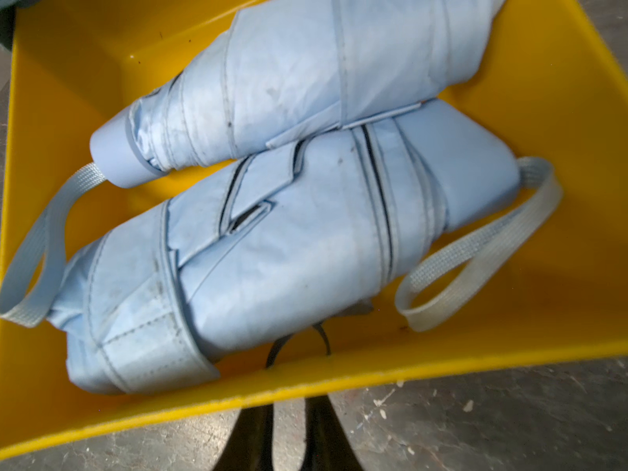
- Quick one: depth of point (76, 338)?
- Approx. 83 mm.
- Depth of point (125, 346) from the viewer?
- Approx. 79 mm.
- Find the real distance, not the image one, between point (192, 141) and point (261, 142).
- Approx. 27 mm.
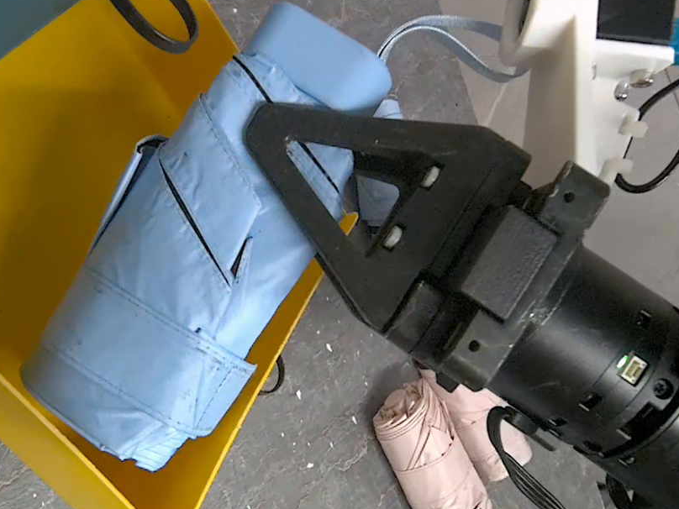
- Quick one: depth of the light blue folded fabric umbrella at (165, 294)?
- Approx. 184 mm.
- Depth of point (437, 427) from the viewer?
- Approx. 449 mm.
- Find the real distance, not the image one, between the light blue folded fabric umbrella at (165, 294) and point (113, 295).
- Approx. 19 mm.
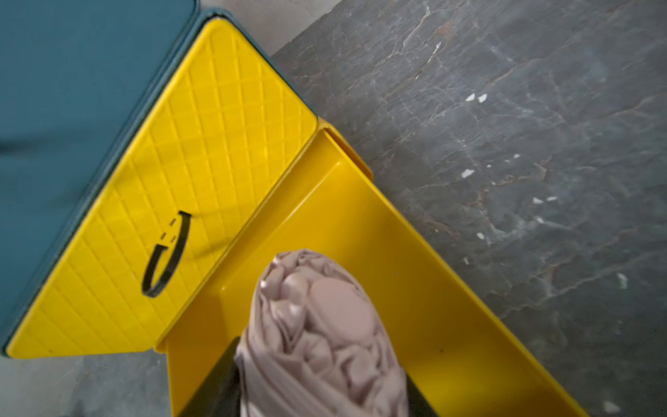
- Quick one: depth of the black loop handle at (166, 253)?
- Approx. 135 mm.
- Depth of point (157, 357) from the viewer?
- Approx. 290 mm.
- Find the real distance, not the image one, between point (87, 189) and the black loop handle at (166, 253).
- Approx. 49 mm.
